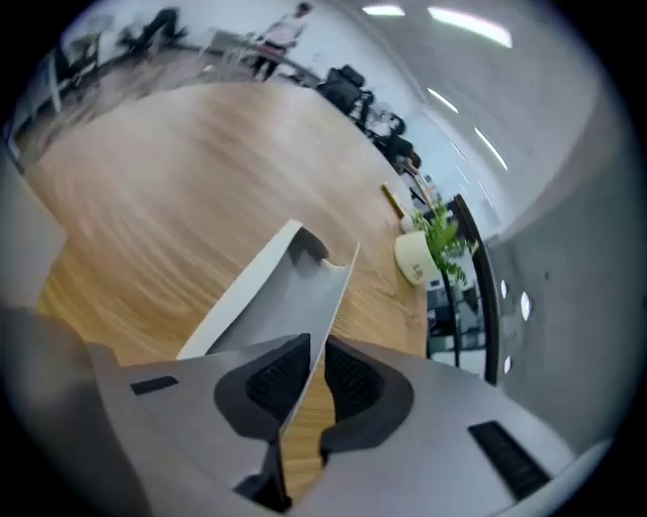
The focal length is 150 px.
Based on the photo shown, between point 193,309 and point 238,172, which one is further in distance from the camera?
point 238,172

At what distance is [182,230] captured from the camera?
10.3 cm

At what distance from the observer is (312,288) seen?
162 millimetres

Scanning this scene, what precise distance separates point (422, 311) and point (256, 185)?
0.477 meters

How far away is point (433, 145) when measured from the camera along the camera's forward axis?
3.613 meters

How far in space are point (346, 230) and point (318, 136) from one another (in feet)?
0.899

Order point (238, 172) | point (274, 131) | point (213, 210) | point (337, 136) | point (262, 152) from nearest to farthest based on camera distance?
point (213, 210)
point (238, 172)
point (262, 152)
point (274, 131)
point (337, 136)

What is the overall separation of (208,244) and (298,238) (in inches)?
3.69

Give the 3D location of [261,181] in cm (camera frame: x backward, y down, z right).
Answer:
(-17.1, -10.0, -7.4)

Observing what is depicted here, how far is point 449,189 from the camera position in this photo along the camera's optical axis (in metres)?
3.589

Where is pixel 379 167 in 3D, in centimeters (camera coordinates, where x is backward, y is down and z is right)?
(-56.8, -40.2, 25.2)

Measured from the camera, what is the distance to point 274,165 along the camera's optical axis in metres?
0.195

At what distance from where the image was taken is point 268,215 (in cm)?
16.3

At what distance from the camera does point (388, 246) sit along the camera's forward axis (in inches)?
13.14

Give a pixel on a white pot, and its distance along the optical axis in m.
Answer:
(417, 255), 0.303 m

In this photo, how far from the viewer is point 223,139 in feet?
0.499

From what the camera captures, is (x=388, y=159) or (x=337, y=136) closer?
(x=337, y=136)

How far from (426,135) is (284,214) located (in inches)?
254.98
